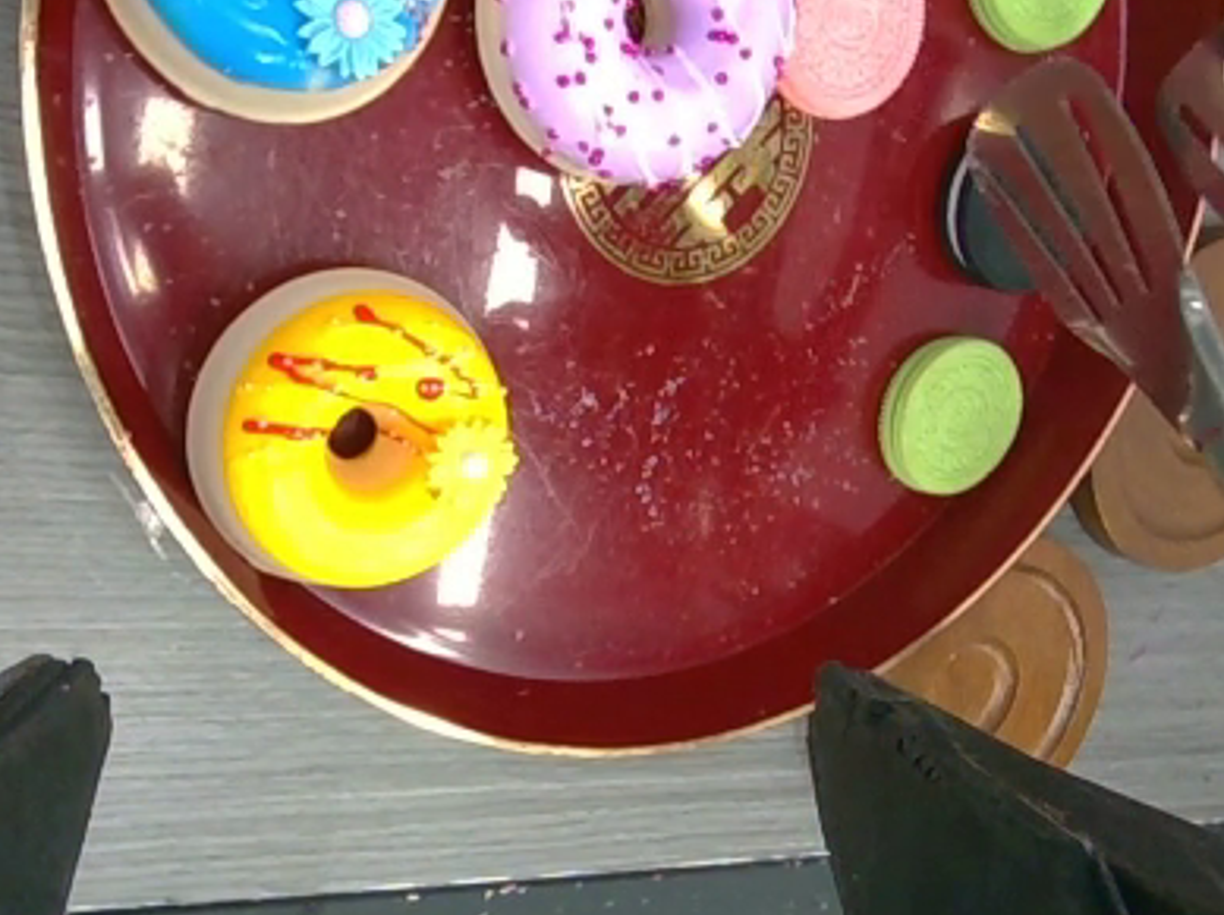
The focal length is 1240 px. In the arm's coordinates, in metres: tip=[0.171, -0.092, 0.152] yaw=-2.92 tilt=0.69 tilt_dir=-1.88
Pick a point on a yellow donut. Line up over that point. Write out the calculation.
Yellow donut: pixel (353, 451)
Going straight down, the gripper lands at: (243, 476)
Offset right in the picture: about 0.028 m
Offset up in the picture: about -0.001 m
Picture right, in the arm's axes = (cos(yaw), sin(yaw)) = (cos(-2.92), sin(-2.92)) = (-0.976, -0.220)
Picture up, in the arm's axes = (-sin(yaw), cos(yaw)) = (0.220, -0.976)
Move = offset right * picture right + offset up * picture up = 0.028 * (-0.976, -0.220) + (-0.001) * (0.220, -0.976) = (-0.028, -0.005) m
Target = tip + move = (0.171, -0.092) + (-0.028, -0.005) = (0.143, -0.097) m
Length of the move = sqrt((-0.028)^2 + (-0.005)^2) = 0.028 m
Already lined up (within 0.02 m)? 0.028 >= 0.02, so no
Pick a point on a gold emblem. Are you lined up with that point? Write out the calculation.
Gold emblem: pixel (696, 231)
Going straight down, the gripper lands at: (243, 476)
Offset right in the picture: about 0.120 m
Offset up in the picture: about 0.044 m
Picture right, in the arm's axes = (cos(yaw), sin(yaw)) = (cos(-2.92), sin(-2.92)) = (-0.976, -0.220)
Picture up, in the arm's axes = (-sin(yaw), cos(yaw)) = (0.220, -0.976)
Move = offset right * picture right + offset up * picture up = 0.120 * (-0.976, -0.220) + 0.044 * (0.220, -0.976) = (-0.107, -0.069) m
Target = tip + move = (0.171, -0.092) + (-0.107, -0.069) = (0.064, -0.161) m
Length of the move = sqrt((-0.107)^2 + (-0.069)^2) = 0.127 m
Lined up (within 0.02 m)? 0.127 >= 0.02, so no
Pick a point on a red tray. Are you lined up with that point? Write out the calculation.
Red tray: pixel (703, 536)
Going straight down, the gripper lands at: (243, 476)
Offset right in the picture: about 0.127 m
Offset up in the picture: about -0.036 m
Picture right, in the arm's axes = (cos(yaw), sin(yaw)) = (cos(-2.92), sin(-2.92)) = (-0.976, -0.220)
Picture up, in the arm's axes = (-sin(yaw), cos(yaw)) = (0.220, -0.976)
Move = offset right * picture right + offset up * picture up = 0.127 * (-0.976, -0.220) + (-0.036) * (0.220, -0.976) = (-0.132, 0.007) m
Target = tip + move = (0.171, -0.092) + (-0.132, 0.007) = (0.039, -0.085) m
Length of the move = sqrt((-0.132)^2 + 0.007^2) = 0.132 m
Lined up (within 0.02 m)? 0.132 >= 0.02, so no
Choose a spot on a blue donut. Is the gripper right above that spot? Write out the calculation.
Blue donut: pixel (303, 23)
Going straight down, the gripper lands at: (243, 476)
Offset right in the picture: about 0.013 m
Offset up in the picture: about 0.083 m
Picture right, in the arm's axes = (cos(yaw), sin(yaw)) = (cos(-2.92), sin(-2.92)) = (-0.976, -0.220)
Picture up, in the arm's axes = (-sin(yaw), cos(yaw)) = (0.220, -0.976)
Move = offset right * picture right + offset up * picture up = 0.013 * (-0.976, -0.220) + 0.083 * (0.220, -0.976) = (0.006, -0.084) m
Target = tip + move = (0.171, -0.092) + (0.006, -0.084) = (0.177, -0.176) m
Length of the move = sqrt(0.006^2 + (-0.084)^2) = 0.084 m
Lined up (within 0.02 m)? 0.084 >= 0.02, so no
